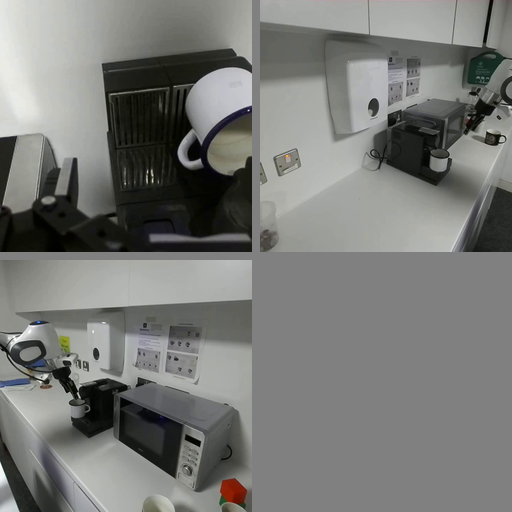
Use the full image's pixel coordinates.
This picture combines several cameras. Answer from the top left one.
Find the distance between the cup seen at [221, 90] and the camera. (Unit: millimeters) around 302 mm
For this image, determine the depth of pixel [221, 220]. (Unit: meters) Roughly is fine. around 0.28 m
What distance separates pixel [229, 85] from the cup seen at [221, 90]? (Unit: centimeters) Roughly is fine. around 1 cm
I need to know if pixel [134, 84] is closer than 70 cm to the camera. yes
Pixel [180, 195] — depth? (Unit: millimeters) around 330 mm
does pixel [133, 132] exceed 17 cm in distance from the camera yes
